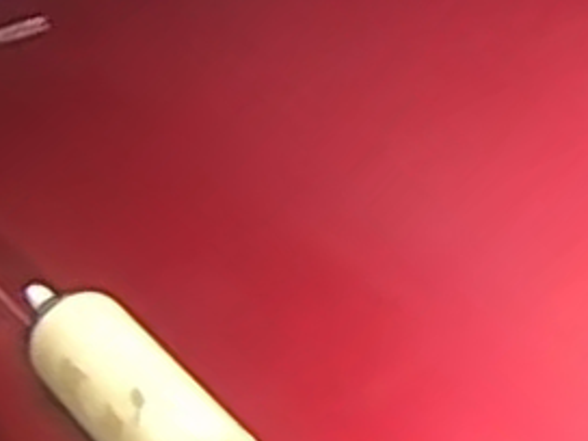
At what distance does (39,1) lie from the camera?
1.54 meters

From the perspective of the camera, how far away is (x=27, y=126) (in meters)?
1.61

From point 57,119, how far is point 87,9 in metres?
0.15

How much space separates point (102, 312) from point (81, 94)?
0.95 m

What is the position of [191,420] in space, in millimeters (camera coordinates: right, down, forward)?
(-47, 93, 635)

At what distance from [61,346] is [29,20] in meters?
0.92

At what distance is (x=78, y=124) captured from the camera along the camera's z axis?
1.63m

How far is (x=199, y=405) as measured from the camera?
2.133 feet

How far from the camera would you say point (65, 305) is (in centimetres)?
72.0

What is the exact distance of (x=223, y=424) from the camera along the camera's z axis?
2.103ft

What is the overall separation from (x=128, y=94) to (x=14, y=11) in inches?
7.03

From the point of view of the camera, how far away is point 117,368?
666mm

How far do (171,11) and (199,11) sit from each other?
0.114ft

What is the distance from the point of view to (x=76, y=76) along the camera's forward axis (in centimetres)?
162.6

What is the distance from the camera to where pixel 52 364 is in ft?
2.32

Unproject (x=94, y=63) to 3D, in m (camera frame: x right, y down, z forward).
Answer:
(-0.238, -0.187, 1.620)

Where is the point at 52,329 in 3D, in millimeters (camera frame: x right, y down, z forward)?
(-125, 56, 714)

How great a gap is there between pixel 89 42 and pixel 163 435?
104.5 cm
